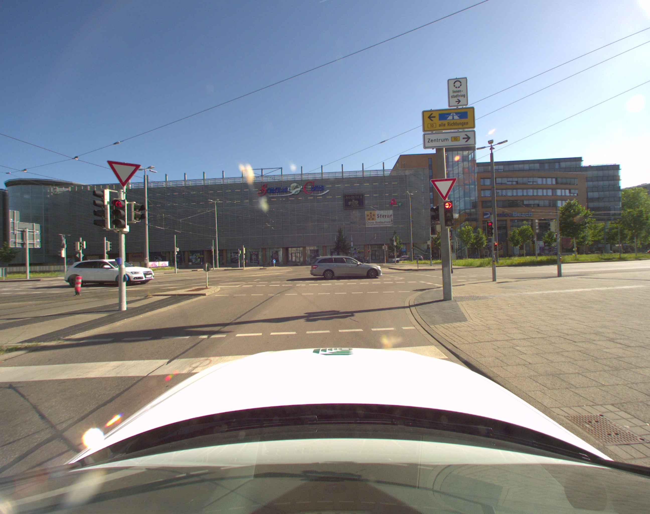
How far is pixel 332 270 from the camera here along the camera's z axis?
51.7 feet

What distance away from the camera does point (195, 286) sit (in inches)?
527

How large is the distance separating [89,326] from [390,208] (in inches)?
2434

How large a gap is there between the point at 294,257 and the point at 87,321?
6023cm

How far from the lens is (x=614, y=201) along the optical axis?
72.5 meters

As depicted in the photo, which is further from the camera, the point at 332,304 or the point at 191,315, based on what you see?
the point at 332,304

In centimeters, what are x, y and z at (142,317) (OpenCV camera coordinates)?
(-489, 159, 636)

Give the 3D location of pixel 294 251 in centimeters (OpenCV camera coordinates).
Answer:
(-963, -103, 6599)

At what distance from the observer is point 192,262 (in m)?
65.3

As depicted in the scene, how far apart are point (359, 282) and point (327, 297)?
475 centimetres

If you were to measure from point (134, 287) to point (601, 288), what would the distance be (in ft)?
68.6

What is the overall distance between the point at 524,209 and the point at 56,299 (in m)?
87.3

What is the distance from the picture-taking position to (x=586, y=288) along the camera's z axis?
8522 millimetres

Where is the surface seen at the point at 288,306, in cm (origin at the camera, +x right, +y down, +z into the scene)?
(-127, 156, 757)

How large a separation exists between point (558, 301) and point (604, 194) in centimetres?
10286

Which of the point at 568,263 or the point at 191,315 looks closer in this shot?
the point at 191,315

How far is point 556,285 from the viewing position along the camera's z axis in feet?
31.9

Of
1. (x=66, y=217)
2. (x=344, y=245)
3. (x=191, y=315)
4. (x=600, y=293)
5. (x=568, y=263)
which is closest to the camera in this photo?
(x=191, y=315)

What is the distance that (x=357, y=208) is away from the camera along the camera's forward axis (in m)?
62.4

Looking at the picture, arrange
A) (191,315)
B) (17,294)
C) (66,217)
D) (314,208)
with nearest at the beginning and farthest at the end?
1. (191,315)
2. (17,294)
3. (314,208)
4. (66,217)

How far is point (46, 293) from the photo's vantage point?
11.9m

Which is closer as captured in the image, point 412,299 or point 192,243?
point 412,299

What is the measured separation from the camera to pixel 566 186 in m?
68.6
